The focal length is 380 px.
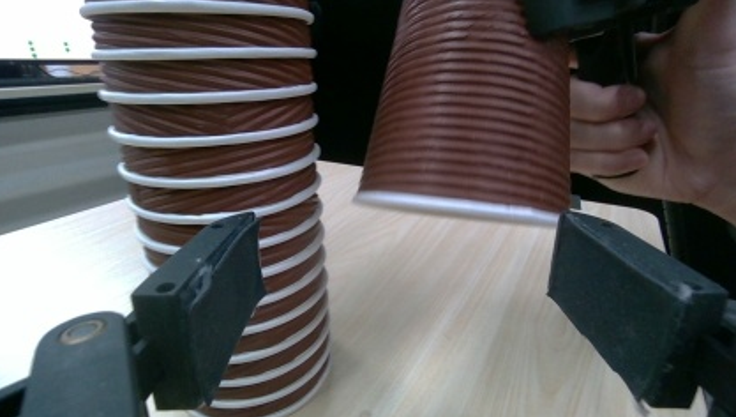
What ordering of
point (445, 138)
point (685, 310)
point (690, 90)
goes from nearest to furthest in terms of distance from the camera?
point (685, 310) → point (445, 138) → point (690, 90)

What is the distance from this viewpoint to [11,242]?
15.33 inches

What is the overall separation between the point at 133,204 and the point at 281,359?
0.10 meters

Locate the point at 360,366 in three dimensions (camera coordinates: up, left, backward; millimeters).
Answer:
(-94, 4, -228)

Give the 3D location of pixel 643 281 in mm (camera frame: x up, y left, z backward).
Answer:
(-13, -50, -69)

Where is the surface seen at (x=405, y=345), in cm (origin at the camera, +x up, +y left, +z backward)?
(-8.7, -2.4, -24.4)

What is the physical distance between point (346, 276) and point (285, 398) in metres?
0.14

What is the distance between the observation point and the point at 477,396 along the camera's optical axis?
0.21 m

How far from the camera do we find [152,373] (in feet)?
0.21

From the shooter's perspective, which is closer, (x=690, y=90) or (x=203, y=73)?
(x=203, y=73)

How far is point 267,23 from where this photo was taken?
0.460 ft

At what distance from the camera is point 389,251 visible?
361mm

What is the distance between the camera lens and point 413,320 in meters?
0.27

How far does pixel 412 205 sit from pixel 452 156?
0.80 inches

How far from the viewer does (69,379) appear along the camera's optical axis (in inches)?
2.03

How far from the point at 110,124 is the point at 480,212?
1.63 m

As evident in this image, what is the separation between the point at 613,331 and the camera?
78 mm

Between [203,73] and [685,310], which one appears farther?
[203,73]

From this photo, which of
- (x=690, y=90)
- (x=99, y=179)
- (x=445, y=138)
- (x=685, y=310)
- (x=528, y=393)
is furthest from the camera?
(x=99, y=179)

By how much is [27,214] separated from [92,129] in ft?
1.12

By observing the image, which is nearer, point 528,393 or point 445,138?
point 445,138

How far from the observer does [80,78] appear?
51.39 inches

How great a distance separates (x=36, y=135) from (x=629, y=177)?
5.162ft
